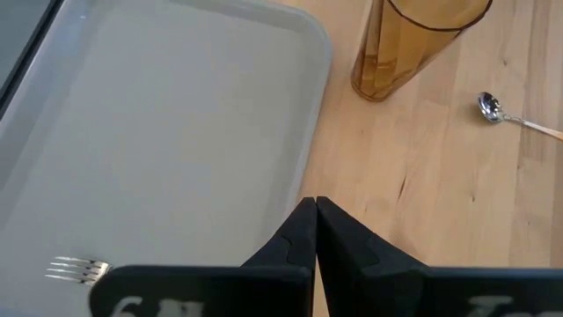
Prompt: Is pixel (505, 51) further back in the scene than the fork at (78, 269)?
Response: Yes

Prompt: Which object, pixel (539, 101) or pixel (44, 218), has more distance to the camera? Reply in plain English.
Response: My answer is pixel (539, 101).

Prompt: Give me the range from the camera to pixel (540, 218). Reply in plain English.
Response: Pixel (540, 218) sits about 34.6cm away.

